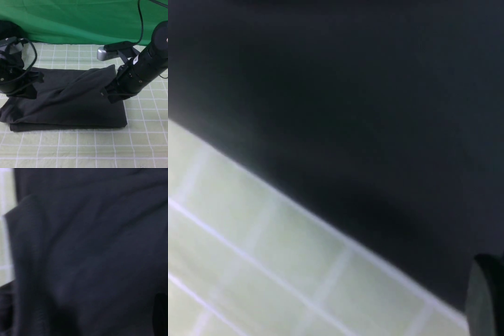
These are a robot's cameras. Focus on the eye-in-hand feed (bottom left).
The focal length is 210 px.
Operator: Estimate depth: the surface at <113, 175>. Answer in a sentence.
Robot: Judging by eye, the surface at <113, 175> is 20.1 cm from the camera.
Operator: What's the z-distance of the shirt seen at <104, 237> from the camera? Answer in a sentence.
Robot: Seen from the camera, the shirt seen at <104, 237> lies at a depth of 19.7 cm.
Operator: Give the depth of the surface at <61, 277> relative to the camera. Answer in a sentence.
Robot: The distance from the camera to the surface at <61, 277> is 18.4 cm.
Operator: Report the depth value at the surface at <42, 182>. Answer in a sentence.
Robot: From the lens, the surface at <42, 182> is about 18.0 cm away.
